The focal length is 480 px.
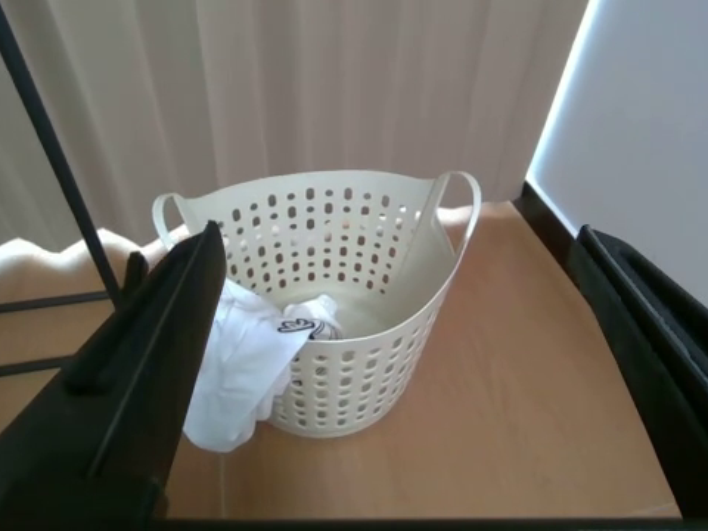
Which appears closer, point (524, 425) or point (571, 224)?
point (524, 425)

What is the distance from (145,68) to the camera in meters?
0.927

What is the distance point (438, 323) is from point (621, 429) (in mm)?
396

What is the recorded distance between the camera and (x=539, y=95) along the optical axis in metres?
1.120

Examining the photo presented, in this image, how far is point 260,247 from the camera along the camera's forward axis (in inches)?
34.96

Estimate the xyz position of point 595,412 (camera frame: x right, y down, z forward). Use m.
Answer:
(0.462, 0.282, 0.906)

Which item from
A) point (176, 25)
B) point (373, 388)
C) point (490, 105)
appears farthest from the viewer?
point (490, 105)

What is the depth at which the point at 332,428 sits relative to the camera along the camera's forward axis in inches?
30.63

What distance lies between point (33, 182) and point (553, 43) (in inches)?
44.86

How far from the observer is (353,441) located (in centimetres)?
82.9

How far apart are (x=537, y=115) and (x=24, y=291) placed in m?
1.242

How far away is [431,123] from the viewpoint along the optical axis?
1.107 metres

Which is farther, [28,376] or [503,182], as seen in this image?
[503,182]

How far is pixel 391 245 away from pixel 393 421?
0.321 meters

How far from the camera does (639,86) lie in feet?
3.006

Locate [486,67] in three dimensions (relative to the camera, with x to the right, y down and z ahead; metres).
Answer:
(0.288, -0.432, 1.040)

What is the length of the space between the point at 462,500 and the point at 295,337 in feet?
1.432

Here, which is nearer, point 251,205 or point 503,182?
point 251,205

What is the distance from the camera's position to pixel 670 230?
891 millimetres

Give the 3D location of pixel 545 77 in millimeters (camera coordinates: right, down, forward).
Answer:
(437, -430, 1088)

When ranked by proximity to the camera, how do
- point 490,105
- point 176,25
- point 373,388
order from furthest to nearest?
1. point 490,105
2. point 176,25
3. point 373,388

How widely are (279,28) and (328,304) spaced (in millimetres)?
538

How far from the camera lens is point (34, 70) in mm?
877
